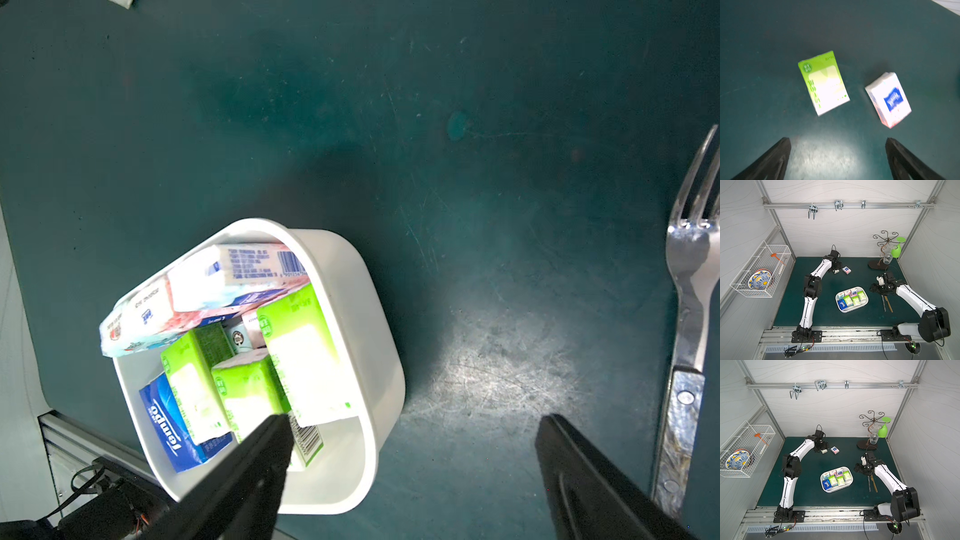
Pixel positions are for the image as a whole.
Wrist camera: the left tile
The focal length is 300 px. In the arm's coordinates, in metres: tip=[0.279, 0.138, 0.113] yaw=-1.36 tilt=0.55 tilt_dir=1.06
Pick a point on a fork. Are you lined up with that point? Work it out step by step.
Fork: pixel (698, 244)
Spot straight below the gripper: (480, 333)
Gap right in the picture ~ 0.099 m
Gap up in the picture ~ 0.056 m
Picture right, in the arm's axes = (cos(yaw), sin(yaw)) = (cos(-1.36), sin(-1.36)) = (0.209, -0.978)
Picture up, in the arm's axes = (-sin(yaw), cos(yaw)) = (0.978, 0.209)
Move = gap right * picture right + gap up * picture up = 0.099 * (0.209, -0.978) + 0.056 * (0.978, 0.209) = (0.075, -0.085) m
Goal = tip + move = (0.279, 0.138) + (0.075, -0.085) = (0.354, 0.053) m
Distance to move = sqrt(0.075**2 + (-0.085)**2) = 0.113 m
Lined up (within 0.02 m)? 0.113 >= 0.02, so no
